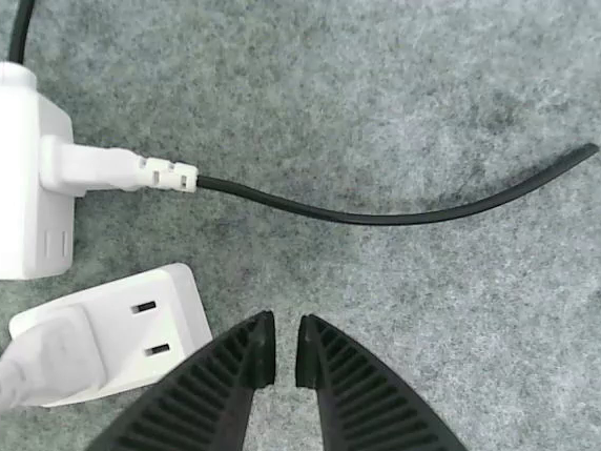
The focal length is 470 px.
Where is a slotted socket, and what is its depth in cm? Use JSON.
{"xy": [126, 321], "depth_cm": 12.8}
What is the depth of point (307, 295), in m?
0.151
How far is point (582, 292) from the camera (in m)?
0.156
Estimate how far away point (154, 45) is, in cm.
14.5
